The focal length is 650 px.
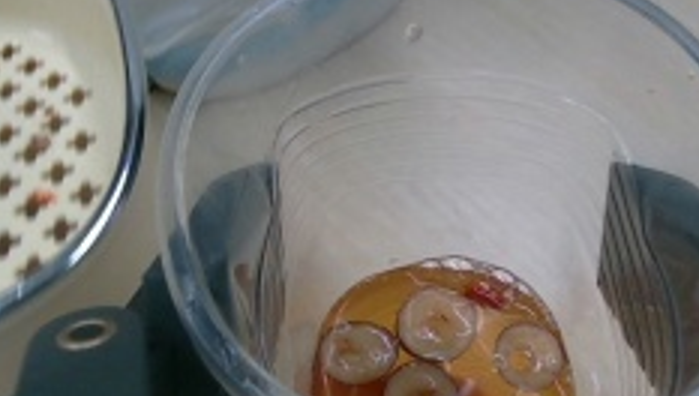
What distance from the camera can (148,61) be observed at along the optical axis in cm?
30.1

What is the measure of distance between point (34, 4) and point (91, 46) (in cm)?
2.7

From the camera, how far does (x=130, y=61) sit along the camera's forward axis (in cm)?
15.8

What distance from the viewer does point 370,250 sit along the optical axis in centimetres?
17.2

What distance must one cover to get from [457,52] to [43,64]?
12.7 centimetres

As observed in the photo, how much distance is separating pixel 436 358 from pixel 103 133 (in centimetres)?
11.2

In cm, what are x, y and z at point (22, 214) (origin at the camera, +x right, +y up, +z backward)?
(-7.9, -0.4, -16.2)

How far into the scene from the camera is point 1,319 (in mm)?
113

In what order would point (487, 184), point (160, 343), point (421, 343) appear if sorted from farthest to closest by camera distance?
point (487, 184)
point (421, 343)
point (160, 343)

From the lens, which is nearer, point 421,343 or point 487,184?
point 421,343

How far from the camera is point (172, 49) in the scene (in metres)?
0.290

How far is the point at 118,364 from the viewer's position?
65 millimetres

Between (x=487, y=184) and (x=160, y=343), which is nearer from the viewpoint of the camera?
(x=160, y=343)

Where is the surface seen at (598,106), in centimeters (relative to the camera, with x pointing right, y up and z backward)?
(5.1, 1.9, -13.0)

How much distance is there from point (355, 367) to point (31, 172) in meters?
0.106

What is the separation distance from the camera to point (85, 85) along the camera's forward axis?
0.188m

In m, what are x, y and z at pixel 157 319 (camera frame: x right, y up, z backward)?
(-0.022, -0.014, -0.076)

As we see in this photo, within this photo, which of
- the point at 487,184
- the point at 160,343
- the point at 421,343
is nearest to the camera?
the point at 160,343

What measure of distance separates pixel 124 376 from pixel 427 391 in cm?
5.4

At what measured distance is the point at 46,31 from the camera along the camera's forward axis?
19.9cm

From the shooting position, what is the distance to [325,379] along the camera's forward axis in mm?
108

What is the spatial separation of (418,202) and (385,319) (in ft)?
0.191
